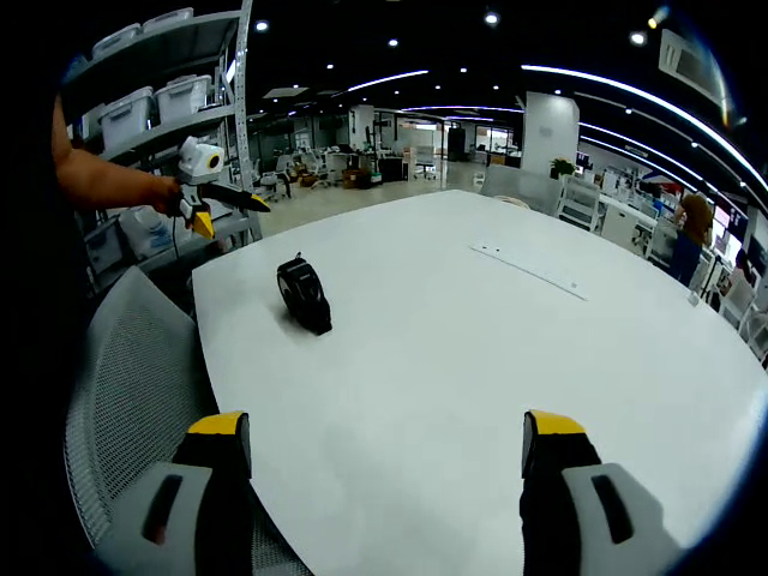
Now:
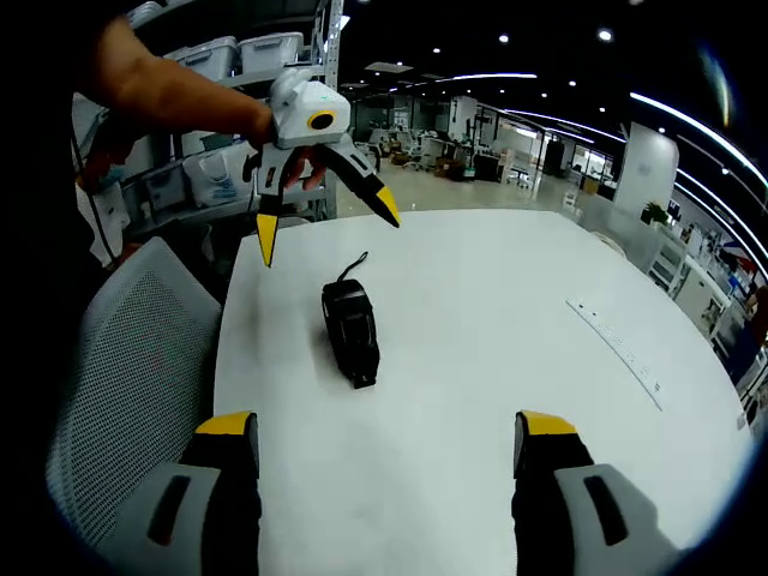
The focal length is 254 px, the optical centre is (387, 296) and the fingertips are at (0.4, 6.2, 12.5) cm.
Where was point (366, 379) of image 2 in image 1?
[324, 326]
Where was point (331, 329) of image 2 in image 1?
[289, 295]
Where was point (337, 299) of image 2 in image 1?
[289, 270]
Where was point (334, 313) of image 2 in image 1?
[289, 279]
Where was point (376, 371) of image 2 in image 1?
[330, 318]
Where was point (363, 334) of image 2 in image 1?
[314, 288]
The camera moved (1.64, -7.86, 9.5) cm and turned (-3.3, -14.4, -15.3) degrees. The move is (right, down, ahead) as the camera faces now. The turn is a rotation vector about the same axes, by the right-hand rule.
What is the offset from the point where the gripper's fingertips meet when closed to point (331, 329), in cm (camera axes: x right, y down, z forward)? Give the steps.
Match in image 1: (289, 295)
Lens distortion: small
Corrected for the turn = (289, 295) rotated by (3.3, 14.4, 15.3) degrees = (362, 265)
Shift in y = 265 - 329 = -64 px
Pixels from centre = 265 - 296 = -31 px
Depth = (focal length * move down - pixels from centre * move ahead) / shift = (254 * (-7.86) - (-31) * 9.5) / (-64) = (-1996.44 - (-294.5)) / (-64) = -1701.94 / (-64) = 26.6 cm
Right of the camera = (x - centre x) * depth / focal length = (331 - 387) * 26.6 / 254 = -5.9 cm
Down from the camera = (y - centre y) * depth / focal length = (329 - 296) * 26.6 / 254 = 3.5 cm
Offset = (right, down, depth) - fingertips = (-5.9, 3.5, 26.6) - (0.4, 6.2, 12.5) = (-6.3, -2.7, 14.1) cm
Between the fingers? no
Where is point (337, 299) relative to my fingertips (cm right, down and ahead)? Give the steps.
Match in image 1: (289, 270)
Lens distortion: too large to triangulate
Estimated depth: about 24.0 cm
Right of the camera = (x - centre x) * depth / focal length = (337 - 387) * 24.0 / 254 = -4.7 cm
Down from the camera = (y - centre y) * depth / focal length = (299 - 296) * 24.0 / 254 = 0.3 cm
Offset = (right, down, depth) - fingertips = (-4.7, 0.3, 24.0) - (0.4, 6.2, 12.5) = (-5.1, -5.9, 11.5) cm
Between the fingers? no
